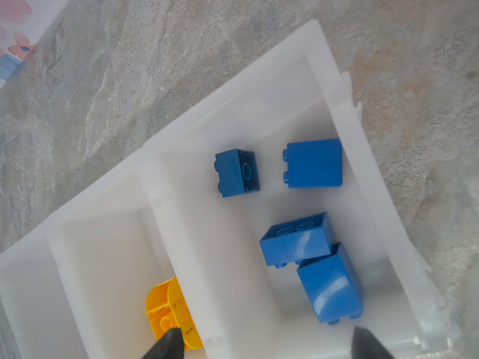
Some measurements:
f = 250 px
jaw tip to the small blue brick at (236, 163) distance: 120 millimeters
jaw tip to the tall blue brick at (330, 281) distance: 83 millimeters
